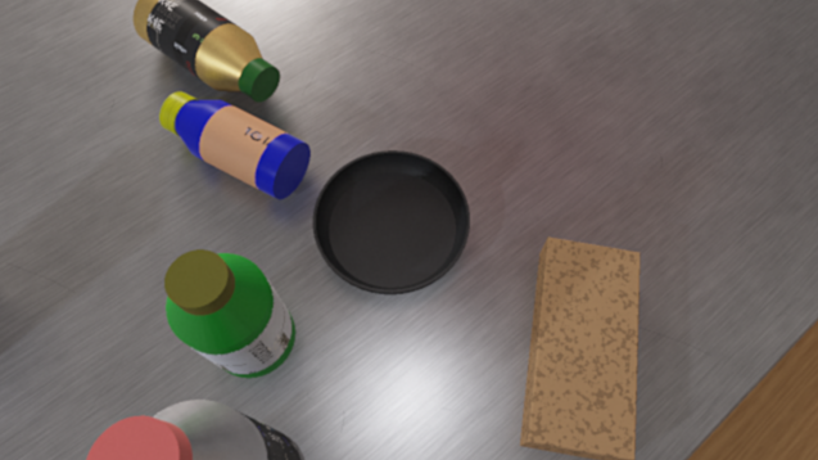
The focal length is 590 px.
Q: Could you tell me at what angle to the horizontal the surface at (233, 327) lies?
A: 58°
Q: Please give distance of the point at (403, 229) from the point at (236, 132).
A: 13.2 centimeters
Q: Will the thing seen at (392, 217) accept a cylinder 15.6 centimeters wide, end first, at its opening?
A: nope
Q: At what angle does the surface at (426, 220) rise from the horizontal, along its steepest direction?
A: 0°
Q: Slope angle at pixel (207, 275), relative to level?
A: 0°
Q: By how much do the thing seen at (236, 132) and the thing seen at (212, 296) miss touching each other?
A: 6.6 centimeters
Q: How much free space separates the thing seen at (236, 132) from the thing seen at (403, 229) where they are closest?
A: 2.4 centimeters
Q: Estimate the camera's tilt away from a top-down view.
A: 24°
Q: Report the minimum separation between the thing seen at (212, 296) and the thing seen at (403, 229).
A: 3.8 centimeters
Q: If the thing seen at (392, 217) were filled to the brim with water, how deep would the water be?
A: 1.7 centimeters
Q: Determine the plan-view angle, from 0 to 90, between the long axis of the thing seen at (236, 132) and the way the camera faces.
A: 60°
